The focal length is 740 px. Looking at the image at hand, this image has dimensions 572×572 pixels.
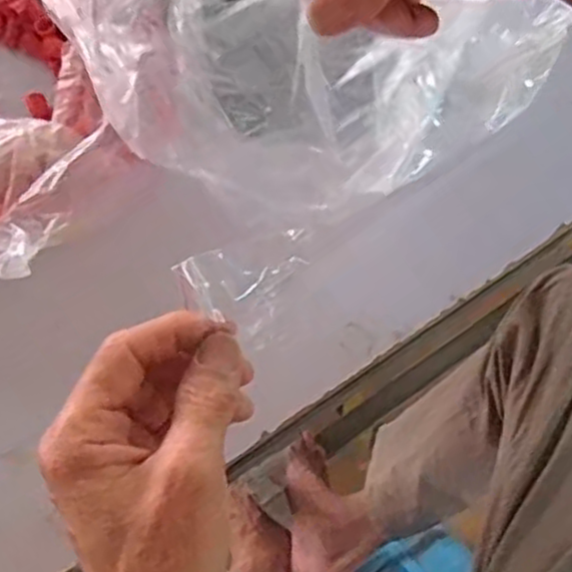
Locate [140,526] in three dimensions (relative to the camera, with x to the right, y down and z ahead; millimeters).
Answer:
(-52, 86, 265)

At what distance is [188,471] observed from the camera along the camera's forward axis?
0.888 ft

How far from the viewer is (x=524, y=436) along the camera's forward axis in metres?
0.622

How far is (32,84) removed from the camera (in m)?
0.483

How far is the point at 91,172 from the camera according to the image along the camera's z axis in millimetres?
426

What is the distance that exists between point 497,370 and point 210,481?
0.457 metres

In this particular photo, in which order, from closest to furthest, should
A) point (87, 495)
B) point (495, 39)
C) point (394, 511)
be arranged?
point (87, 495) → point (495, 39) → point (394, 511)

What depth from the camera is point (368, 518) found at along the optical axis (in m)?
0.801

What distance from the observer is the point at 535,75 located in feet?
1.533

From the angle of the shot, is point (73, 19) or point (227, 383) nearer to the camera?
point (227, 383)

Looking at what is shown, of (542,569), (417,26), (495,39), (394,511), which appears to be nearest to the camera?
(417,26)

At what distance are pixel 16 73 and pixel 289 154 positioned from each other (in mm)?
191

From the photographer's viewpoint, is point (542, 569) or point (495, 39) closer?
point (495, 39)

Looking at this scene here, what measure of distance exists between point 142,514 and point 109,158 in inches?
8.86

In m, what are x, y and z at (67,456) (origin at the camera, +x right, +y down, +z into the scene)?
(-0.079, 0.062, 0.274)

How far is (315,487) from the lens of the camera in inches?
34.36

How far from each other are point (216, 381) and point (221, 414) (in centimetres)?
1.4

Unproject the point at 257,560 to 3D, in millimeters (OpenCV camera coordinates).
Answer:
(-32, 318, 851)

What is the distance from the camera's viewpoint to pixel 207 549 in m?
0.269

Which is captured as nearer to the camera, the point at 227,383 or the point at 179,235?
the point at 227,383

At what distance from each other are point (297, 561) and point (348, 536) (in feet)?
0.270

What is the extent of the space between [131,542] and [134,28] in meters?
0.293

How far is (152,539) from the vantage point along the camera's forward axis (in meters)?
0.263
